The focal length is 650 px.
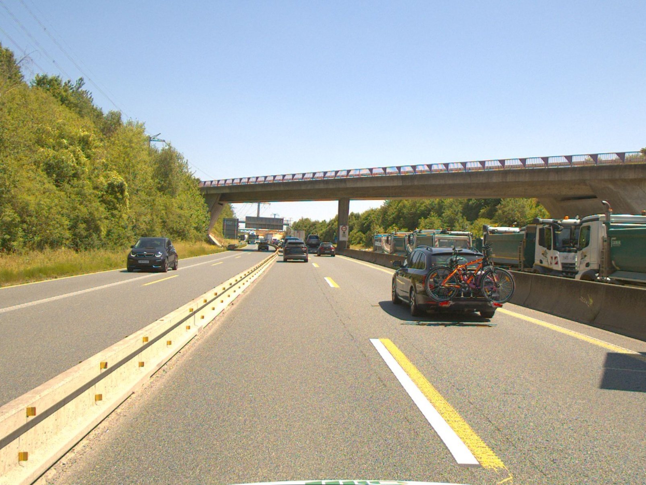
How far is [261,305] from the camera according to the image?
15391 millimetres

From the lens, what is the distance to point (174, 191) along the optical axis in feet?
229

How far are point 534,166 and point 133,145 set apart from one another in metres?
37.3

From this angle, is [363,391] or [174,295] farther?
[174,295]

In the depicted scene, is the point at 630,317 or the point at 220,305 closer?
the point at 630,317

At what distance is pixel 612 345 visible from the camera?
10.0 meters

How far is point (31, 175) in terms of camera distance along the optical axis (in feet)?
111

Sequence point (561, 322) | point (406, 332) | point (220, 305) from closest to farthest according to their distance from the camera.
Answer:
1. point (406, 332)
2. point (561, 322)
3. point (220, 305)

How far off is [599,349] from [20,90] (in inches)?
1669

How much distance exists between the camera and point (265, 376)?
7.39m

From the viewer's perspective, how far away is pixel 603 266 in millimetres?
20930

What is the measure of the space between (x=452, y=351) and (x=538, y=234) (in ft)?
59.9

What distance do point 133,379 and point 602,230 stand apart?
18.8 m

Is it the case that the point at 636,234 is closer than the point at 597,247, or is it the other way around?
the point at 636,234

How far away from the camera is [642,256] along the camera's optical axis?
740 inches

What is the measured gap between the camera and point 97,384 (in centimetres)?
544

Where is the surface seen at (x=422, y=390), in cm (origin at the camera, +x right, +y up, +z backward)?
(103, -146, -677)

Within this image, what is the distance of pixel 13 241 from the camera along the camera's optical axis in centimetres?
2930

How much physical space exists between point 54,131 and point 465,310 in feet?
120

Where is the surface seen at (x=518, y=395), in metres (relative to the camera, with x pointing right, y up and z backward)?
(1.98, -1.47, -6.62)

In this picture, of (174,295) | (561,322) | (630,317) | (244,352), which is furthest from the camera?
(174,295)

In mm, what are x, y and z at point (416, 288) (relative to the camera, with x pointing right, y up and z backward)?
(1989, -929, -13849)

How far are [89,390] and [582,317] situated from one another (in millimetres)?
11216
